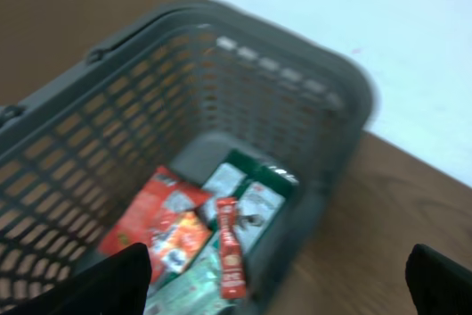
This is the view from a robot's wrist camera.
The TCP, moving up or down in the tool frame to center on the red snack packet at (233, 285), needs to go 263 millimeters down.
Along the tool axis, the red snack packet at (233, 285) sits beyond the tool tip by 211 millimeters.
With respect to the gripper tips, the lateral displacement of the red snack packet at (233, 285) is 58 millimeters to the left.
